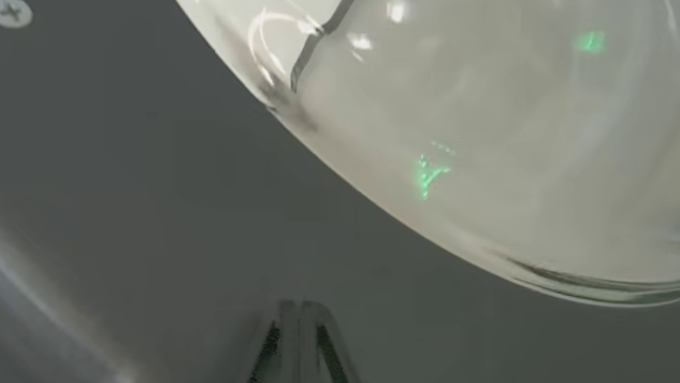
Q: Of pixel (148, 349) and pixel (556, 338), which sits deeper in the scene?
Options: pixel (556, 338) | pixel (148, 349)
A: pixel (556, 338)
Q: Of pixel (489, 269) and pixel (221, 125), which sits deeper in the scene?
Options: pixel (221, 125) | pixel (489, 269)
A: pixel (489, 269)
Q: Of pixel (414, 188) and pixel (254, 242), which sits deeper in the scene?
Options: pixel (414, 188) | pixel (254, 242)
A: pixel (414, 188)
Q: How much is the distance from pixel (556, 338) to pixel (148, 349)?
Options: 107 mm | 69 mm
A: 107 mm
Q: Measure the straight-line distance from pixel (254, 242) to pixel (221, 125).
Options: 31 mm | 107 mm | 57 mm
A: 31 mm
